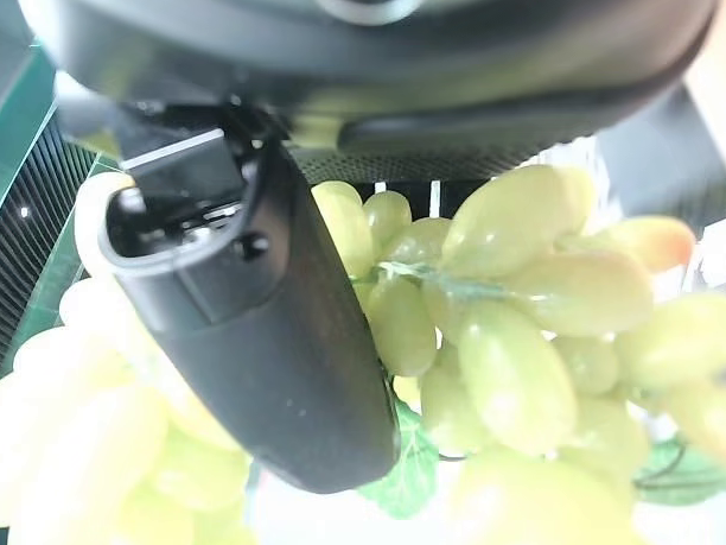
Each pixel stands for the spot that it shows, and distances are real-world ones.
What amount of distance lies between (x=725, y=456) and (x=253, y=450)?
0.344 ft

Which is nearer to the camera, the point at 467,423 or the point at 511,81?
the point at 511,81

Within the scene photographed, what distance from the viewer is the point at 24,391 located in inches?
3.07

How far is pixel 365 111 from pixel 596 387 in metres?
0.085

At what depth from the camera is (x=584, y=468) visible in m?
0.085

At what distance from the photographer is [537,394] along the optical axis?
0.243ft

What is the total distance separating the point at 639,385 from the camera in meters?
0.090

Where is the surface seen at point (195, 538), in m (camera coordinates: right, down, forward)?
(-0.042, 0.067, 0.088)

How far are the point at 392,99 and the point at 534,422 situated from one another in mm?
68

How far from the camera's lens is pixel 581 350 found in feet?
0.281

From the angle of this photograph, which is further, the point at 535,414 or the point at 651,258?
the point at 651,258

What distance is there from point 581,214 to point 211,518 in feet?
0.397

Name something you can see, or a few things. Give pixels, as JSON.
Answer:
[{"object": "fruit", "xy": [517, 346]}]

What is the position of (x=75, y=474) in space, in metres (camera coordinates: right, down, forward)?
(-0.057, 0.040, 0.070)

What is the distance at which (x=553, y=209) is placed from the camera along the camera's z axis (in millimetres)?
80

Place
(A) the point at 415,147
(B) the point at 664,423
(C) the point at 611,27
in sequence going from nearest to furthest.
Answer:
(C) the point at 611,27 < (A) the point at 415,147 < (B) the point at 664,423

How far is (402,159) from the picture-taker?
74 mm

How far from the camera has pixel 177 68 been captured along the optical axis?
0.045 metres
